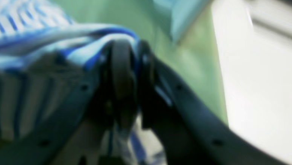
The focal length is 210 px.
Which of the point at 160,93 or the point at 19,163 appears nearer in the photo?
the point at 19,163

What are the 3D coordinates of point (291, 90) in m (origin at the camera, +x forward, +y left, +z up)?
(0.543, -0.365, -0.020)

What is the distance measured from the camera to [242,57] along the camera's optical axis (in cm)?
52.9

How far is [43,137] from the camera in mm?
60

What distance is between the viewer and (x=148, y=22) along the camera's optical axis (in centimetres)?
44.6

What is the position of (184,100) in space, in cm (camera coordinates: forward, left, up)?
(7.6, -1.4, -0.6)

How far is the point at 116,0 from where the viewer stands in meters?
0.446

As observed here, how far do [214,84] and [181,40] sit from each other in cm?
11.1

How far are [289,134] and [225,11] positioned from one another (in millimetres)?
365

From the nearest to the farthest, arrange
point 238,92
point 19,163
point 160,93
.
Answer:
point 19,163, point 160,93, point 238,92

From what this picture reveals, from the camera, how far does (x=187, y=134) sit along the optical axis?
0.215ft

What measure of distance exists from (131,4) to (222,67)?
0.782ft

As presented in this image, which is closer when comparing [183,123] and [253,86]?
[183,123]

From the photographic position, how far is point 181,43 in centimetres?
44.3

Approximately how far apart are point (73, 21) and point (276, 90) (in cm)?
49.1

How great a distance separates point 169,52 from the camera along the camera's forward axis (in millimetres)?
425

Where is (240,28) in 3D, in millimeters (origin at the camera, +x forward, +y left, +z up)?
(603, -270, 155)

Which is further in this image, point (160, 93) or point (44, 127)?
point (160, 93)

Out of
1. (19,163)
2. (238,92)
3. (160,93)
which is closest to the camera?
(19,163)

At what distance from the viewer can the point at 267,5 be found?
30.16 inches

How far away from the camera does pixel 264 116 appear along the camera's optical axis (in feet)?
1.478

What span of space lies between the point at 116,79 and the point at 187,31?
1.153 feet

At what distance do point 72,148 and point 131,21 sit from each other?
1.299 feet
